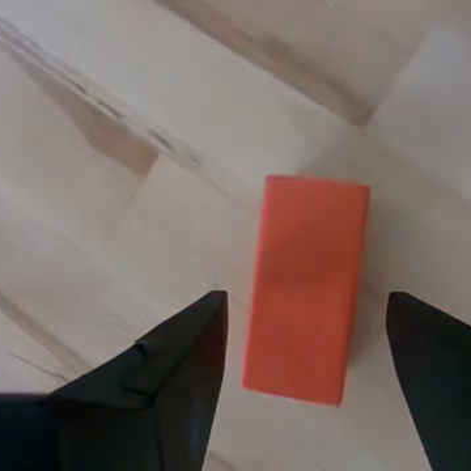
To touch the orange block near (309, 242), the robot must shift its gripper 1 mm left, 17 mm up and 7 mm forward.
